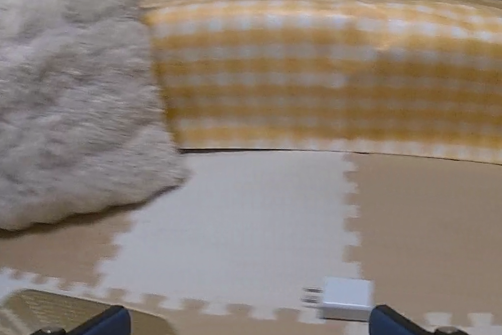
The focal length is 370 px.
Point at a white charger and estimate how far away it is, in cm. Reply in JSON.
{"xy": [342, 298], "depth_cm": 31.9}
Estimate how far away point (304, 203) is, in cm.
46.3
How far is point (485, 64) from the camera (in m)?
0.377
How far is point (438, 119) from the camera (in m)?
0.468
